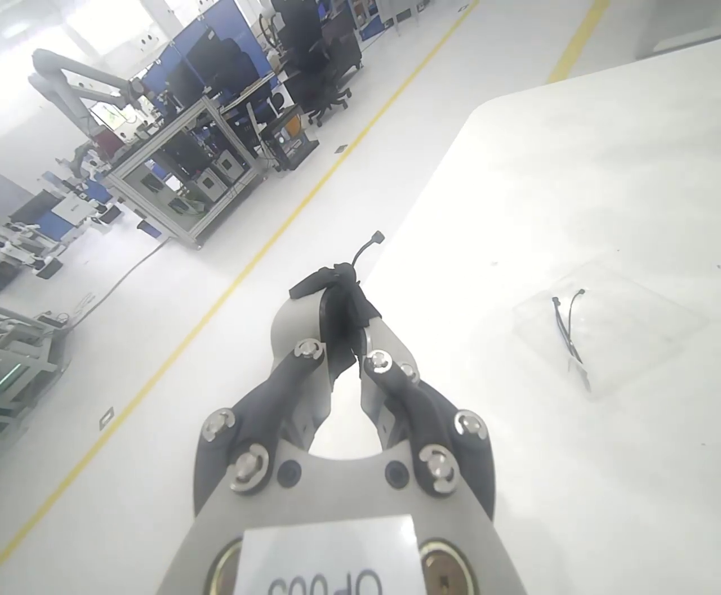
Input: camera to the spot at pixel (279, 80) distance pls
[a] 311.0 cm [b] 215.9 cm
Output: a
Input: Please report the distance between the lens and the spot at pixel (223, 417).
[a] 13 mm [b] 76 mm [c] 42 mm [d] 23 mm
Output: b
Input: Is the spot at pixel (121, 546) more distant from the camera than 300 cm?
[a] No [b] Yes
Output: a
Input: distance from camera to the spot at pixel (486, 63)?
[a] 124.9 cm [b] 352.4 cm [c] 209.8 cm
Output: c
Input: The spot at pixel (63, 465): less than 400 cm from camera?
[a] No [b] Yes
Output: b
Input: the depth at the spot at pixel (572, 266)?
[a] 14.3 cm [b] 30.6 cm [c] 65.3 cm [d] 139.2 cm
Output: b
